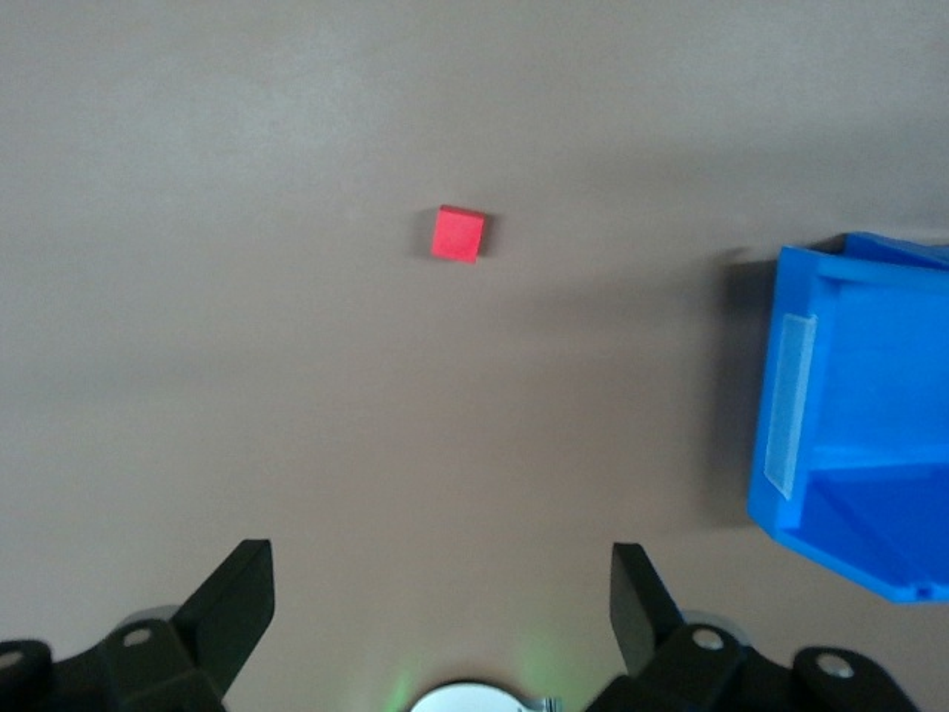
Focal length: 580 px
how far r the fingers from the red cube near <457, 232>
30.5 cm.
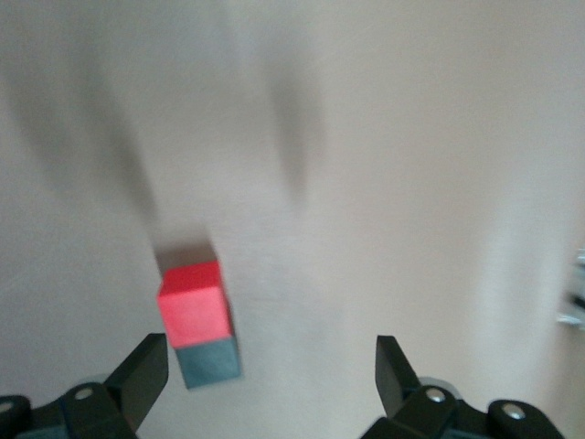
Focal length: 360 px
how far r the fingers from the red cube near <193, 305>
4.7 cm.
